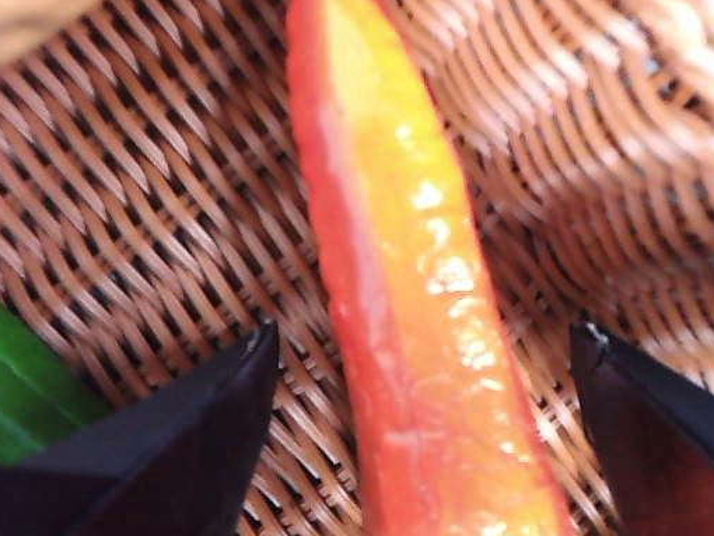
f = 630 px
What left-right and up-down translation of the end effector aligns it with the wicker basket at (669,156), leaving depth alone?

4.0 centimeters to the right; 4.3 centimeters up

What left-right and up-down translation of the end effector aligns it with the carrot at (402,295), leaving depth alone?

0.4 centimeters to the left; 1.9 centimeters up

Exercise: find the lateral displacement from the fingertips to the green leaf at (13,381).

7.4 centimeters to the left

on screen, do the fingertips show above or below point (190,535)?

above

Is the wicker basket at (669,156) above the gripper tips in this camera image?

yes

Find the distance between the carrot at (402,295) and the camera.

11.1 centimeters

